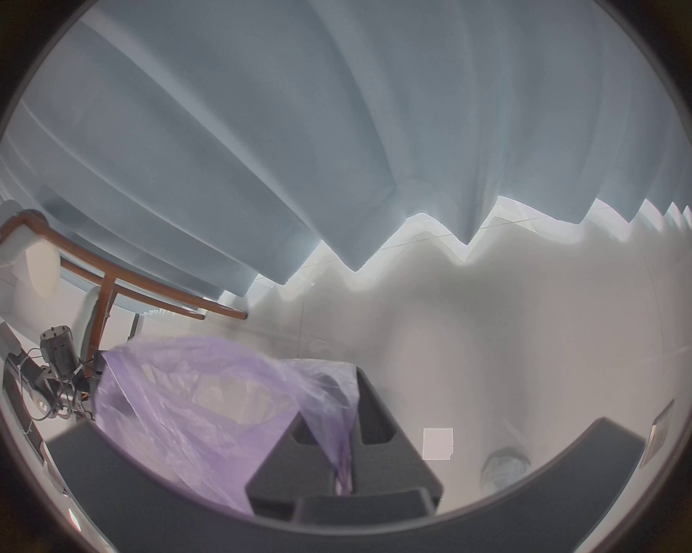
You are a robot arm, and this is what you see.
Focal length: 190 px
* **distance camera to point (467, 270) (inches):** 11
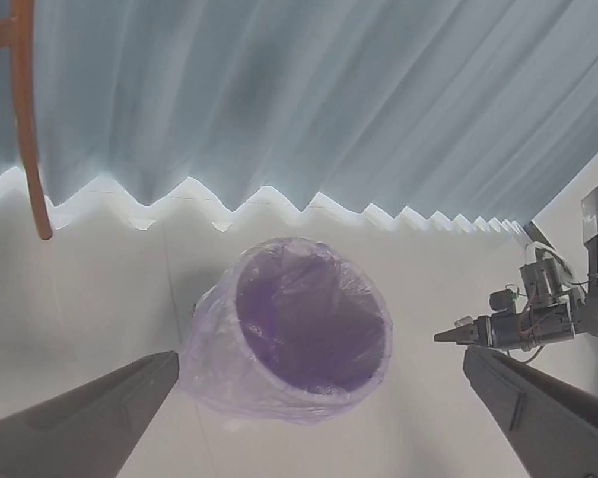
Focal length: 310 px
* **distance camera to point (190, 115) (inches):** 21
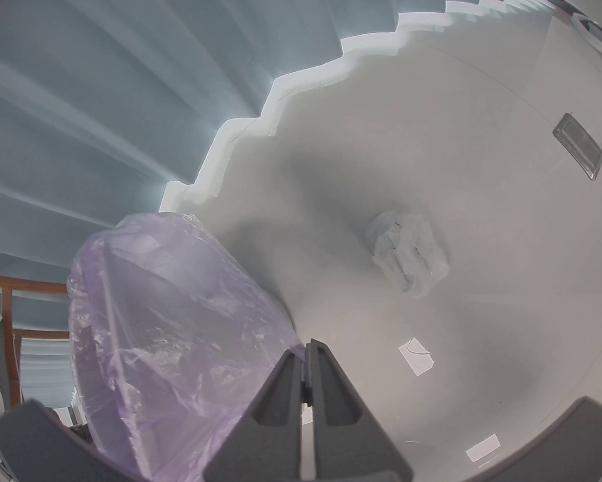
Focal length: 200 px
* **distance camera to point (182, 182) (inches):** 16
